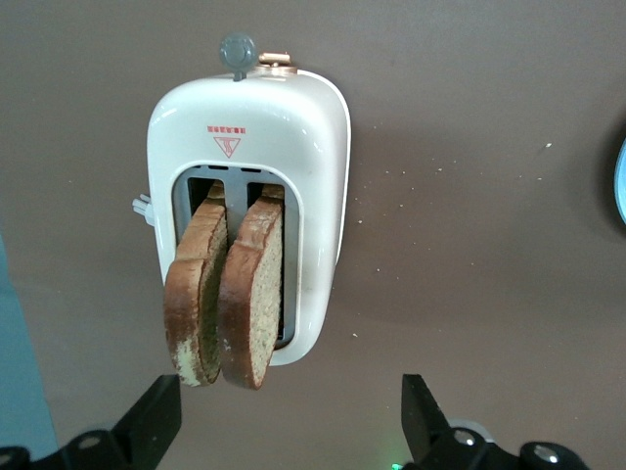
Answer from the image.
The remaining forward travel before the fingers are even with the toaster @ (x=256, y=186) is 10.5cm.
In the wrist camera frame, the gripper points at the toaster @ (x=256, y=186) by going up.
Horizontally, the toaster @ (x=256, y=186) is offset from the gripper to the left.
